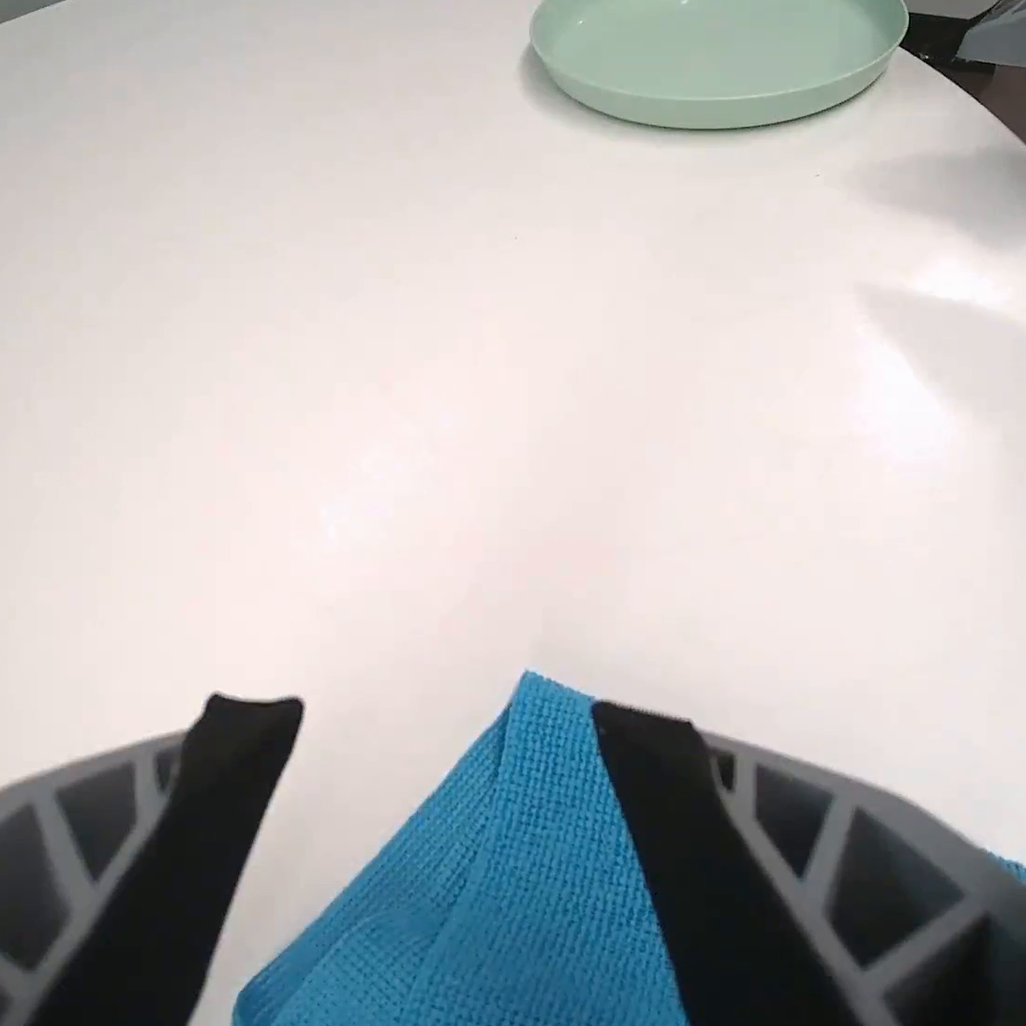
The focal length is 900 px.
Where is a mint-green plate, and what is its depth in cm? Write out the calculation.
Position in the image: (696, 36)
Endpoints: (533, 44), (905, 28)
Size in pixels = √((905 − 533)² + (44 − 28)²) = 372 px
Real size ≈ 18.2 cm
Distance from the camera = focal length × real size / size in pixels = 900 × 18.2 / 372 = 44.0 cm
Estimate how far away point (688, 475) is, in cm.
27.4
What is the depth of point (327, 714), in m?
0.242
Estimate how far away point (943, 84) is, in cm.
39.5
